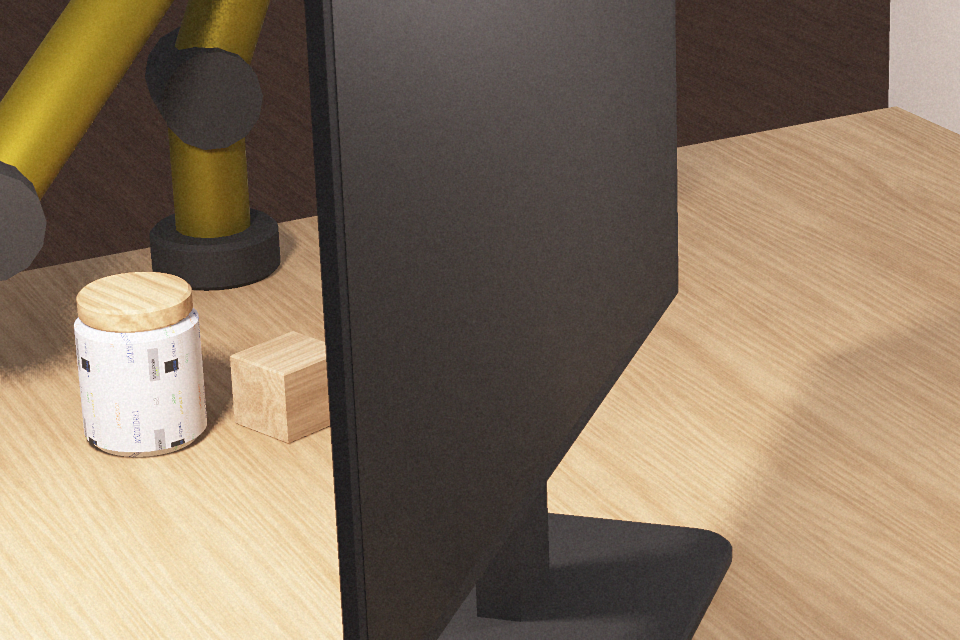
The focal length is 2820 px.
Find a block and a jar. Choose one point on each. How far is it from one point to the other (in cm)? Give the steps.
Block: pixel (282, 387), depth ≈ 176.7 cm
Jar: pixel (140, 364), depth ≈ 174.2 cm
Gap across the image ≈ 8.7 cm
Depth gap = 176.7 − 174.2 = 2.5 cm
Straight-line distance = √(gap across the image² + depth gap²) = √(8.7² + 2.5²) = 9.1 cm
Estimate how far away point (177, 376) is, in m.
1.756
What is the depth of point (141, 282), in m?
1.779
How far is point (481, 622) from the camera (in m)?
1.524
